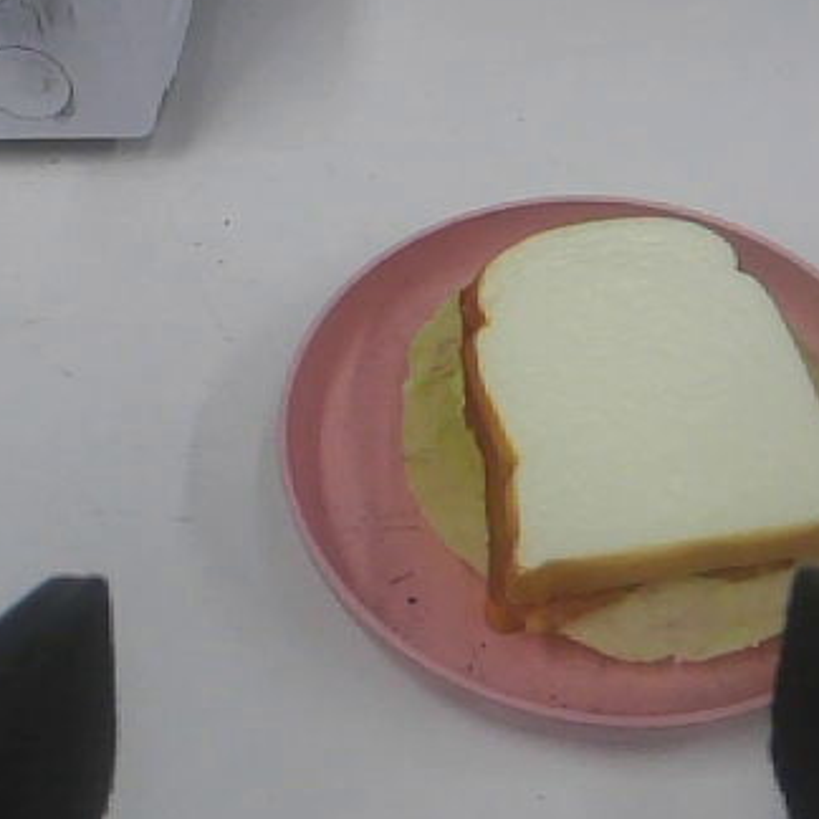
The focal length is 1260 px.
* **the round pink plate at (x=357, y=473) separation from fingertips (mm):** 297
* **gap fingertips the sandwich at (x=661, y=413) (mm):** 264
